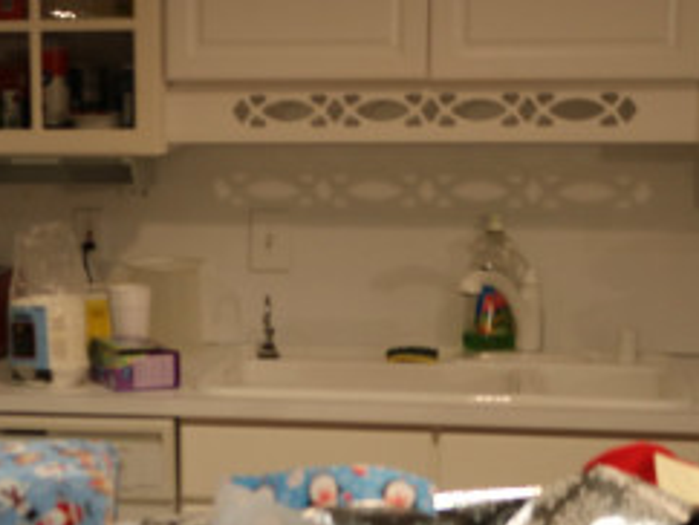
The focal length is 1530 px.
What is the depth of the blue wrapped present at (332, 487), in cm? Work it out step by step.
Endpoints: (233, 483), (432, 487)
Real size ≈ 24.5 cm
Apparent size = √((432 − 233)² + (487 − 483)²) = 199 px
Distance = focal length × real size / apparent size = 1530 × 24.5 / 199 = 188.4 cm
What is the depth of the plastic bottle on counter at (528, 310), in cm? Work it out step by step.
Endpoints: (530, 268), (530, 353)
Real size ≈ 19.4 cm
Apparent size = 353 − 268 = 85 px
Distance = focal length × real size / apparent size = 1530 × 19.4 / 85 = 349.2 cm
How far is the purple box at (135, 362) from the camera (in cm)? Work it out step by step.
Endpoints: (90, 365), (181, 365)
Real size ≈ 18.7 cm
Apparent size = 181 − 90 = 91 px
Distance = focal length × real size / apparent size = 1530 × 18.7 / 91 = 314.4 cm
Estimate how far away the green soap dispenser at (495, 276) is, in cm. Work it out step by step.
Endpoints: (494, 214), (499, 352)
Real size ≈ 31.7 cm
Apparent size = √((499 − 494)² + (352 − 214)²) = 138 px
Distance = focal length × real size / apparent size = 1530 × 31.7 / 138 = 351.5 cm
